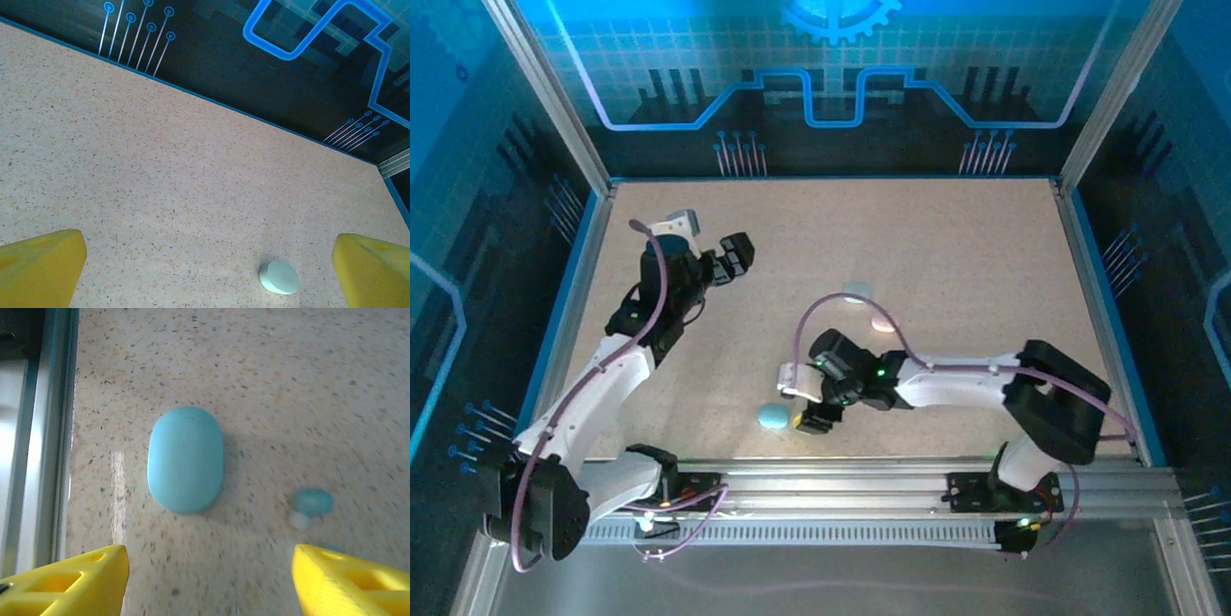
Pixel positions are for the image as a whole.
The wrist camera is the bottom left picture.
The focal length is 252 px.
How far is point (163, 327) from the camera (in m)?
0.18
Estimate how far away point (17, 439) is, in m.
0.16
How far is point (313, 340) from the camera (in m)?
0.18
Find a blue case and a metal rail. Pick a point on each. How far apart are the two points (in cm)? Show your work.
Blue case: at (186, 459), depth ≈ 13.1 cm
Metal rail: at (38, 436), depth ≈ 16.4 cm
Gap across the image ≈ 10.2 cm
Depth gap = 16.4 − 13.1 = 3.3 cm
Total distance = √(gap across the image² + depth gap²) = √(10.2² + 3.3²) = 10.7 cm
